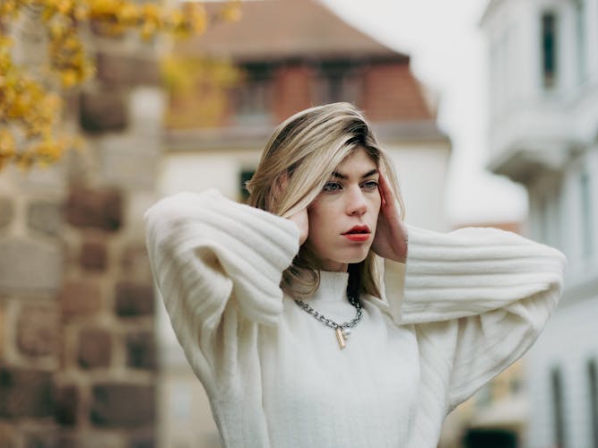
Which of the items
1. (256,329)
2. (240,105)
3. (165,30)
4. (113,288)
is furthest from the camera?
(240,105)

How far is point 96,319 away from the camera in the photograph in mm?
9899

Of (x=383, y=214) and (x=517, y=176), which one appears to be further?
(x=517, y=176)

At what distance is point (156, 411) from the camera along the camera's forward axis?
10.1m

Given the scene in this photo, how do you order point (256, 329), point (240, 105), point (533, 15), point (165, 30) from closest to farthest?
1. point (256, 329)
2. point (165, 30)
3. point (533, 15)
4. point (240, 105)

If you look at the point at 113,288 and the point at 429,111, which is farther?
the point at 429,111

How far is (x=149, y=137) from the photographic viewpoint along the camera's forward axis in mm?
10336

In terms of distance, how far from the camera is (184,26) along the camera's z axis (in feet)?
19.7

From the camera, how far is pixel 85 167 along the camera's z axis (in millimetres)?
9860

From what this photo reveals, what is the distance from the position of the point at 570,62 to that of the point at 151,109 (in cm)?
1940

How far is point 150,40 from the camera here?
33.9 ft

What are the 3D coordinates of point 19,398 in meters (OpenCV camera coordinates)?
(-1.54, 0.96, 7.29)

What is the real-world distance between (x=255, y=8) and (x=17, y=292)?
3168 cm

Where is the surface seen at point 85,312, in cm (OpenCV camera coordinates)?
(-158, 65, 982)

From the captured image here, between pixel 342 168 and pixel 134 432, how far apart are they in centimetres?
694

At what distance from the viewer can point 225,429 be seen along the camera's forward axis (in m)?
3.13

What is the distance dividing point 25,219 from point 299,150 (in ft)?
15.2

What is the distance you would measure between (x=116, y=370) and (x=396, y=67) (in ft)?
85.6

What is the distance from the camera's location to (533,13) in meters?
29.5

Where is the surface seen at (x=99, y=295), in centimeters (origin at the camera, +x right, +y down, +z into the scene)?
(-149, 53, 994)

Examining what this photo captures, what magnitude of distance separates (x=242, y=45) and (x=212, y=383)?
3297cm

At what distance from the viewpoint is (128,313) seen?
33.0ft

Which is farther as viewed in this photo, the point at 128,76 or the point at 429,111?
the point at 429,111
